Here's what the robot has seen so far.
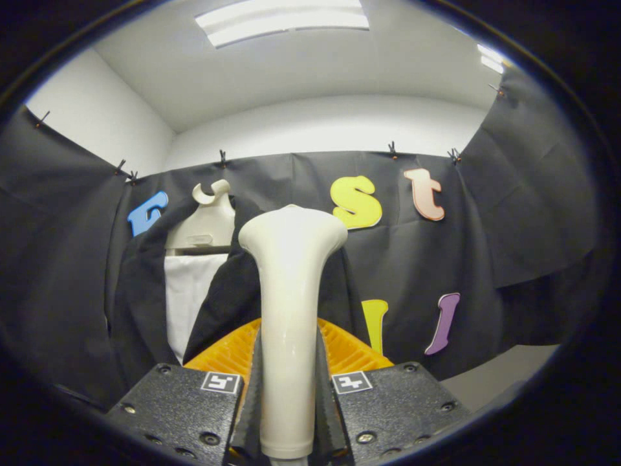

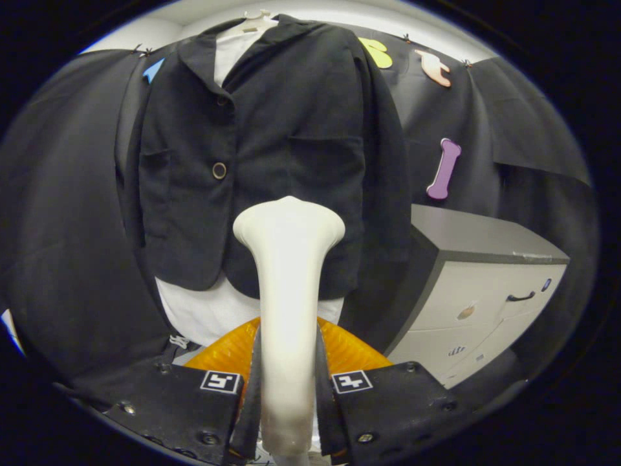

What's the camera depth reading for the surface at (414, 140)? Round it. Estimated at 67 cm.
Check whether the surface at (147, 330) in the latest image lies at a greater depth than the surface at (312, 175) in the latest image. yes
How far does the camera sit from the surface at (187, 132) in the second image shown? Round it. The depth is 22 cm.
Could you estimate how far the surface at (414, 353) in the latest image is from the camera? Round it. 34 cm or so.
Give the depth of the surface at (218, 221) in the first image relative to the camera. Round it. 29 cm, roughly.
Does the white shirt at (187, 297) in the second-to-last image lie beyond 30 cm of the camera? no
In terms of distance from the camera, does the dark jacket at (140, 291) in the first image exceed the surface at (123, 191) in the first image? no
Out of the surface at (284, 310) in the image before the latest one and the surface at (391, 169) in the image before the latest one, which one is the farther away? That's the surface at (391, 169) in the image before the latest one.
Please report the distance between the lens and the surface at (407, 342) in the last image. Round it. The depth is 33 cm.
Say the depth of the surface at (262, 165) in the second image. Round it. Maybe 23 cm.
